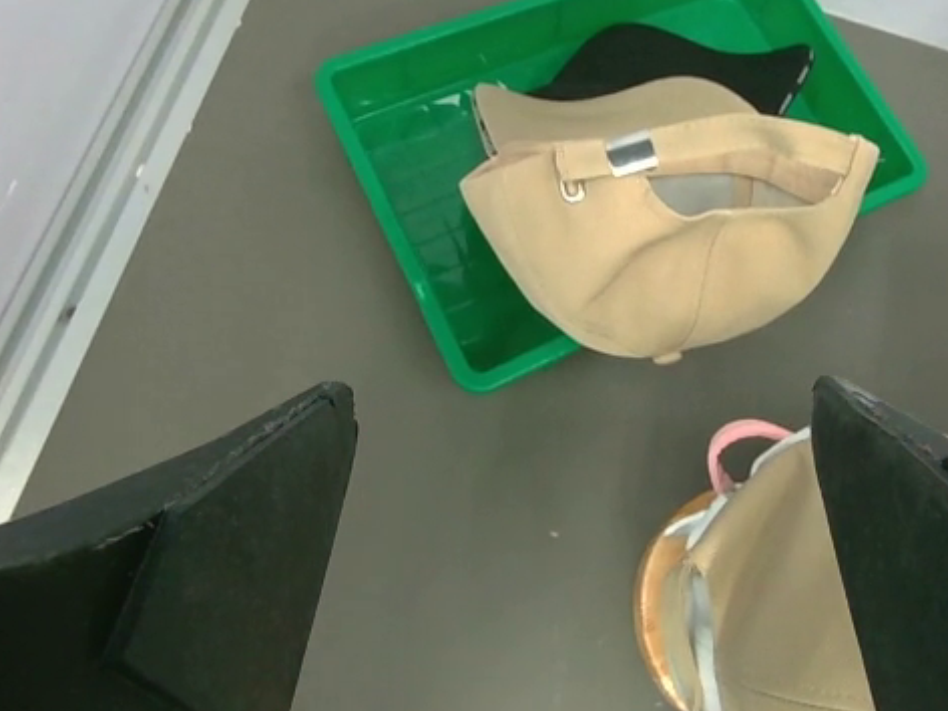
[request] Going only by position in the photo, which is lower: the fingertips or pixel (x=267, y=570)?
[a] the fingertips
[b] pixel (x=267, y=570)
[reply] [b] pixel (x=267, y=570)
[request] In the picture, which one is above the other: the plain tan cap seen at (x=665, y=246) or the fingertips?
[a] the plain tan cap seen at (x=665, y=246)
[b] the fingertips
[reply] [a] the plain tan cap seen at (x=665, y=246)
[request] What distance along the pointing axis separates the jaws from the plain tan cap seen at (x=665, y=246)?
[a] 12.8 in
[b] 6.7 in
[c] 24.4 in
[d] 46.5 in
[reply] [b] 6.7 in
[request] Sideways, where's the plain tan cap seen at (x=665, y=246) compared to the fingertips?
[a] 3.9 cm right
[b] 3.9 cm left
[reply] [a] 3.9 cm right
